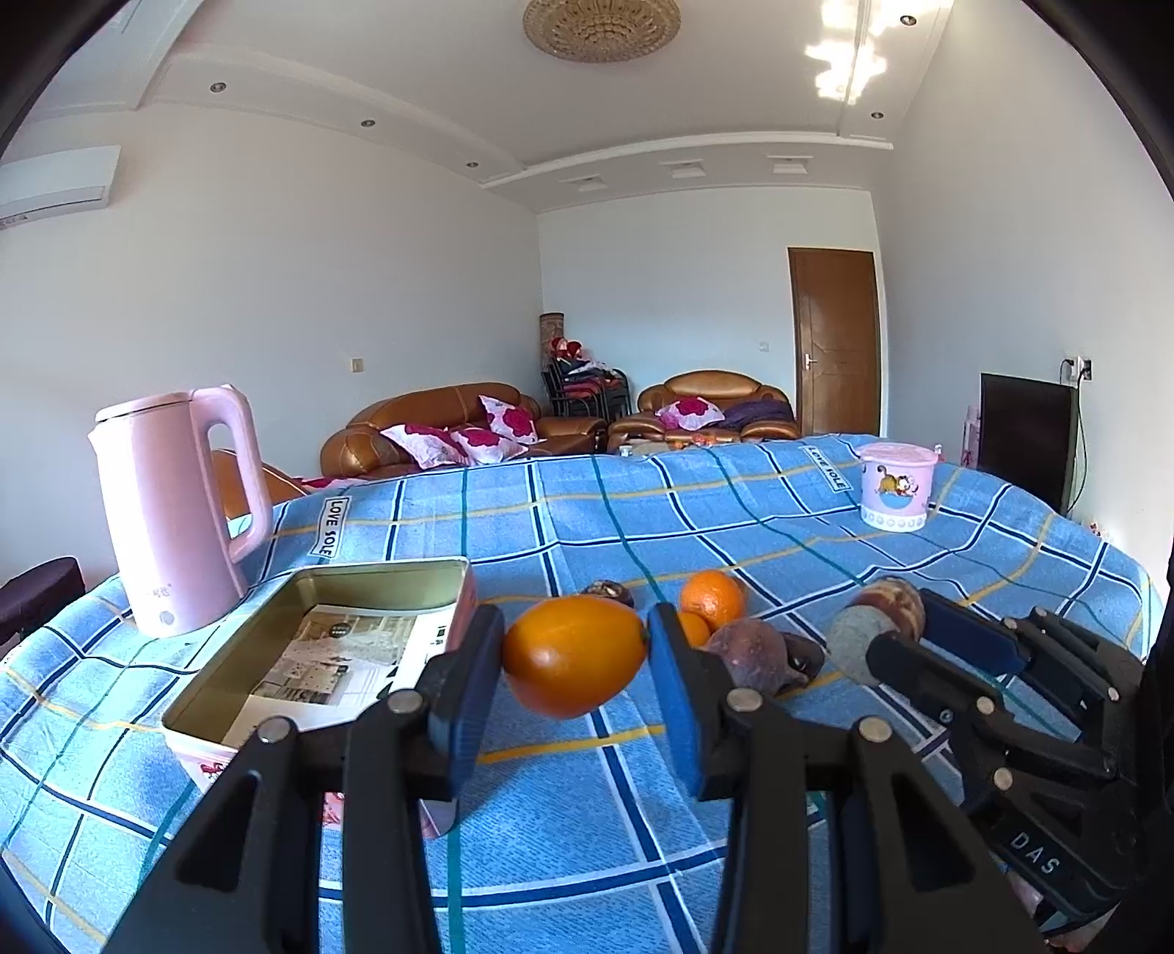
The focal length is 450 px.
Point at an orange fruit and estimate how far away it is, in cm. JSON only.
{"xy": [572, 654], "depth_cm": 10.5}
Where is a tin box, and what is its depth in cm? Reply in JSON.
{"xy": [323, 646], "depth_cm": 28.3}
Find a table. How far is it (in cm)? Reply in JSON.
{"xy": [587, 808], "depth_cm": 16.0}
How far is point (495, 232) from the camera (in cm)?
372.3
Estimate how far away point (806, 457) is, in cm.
55.2
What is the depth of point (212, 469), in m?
0.33
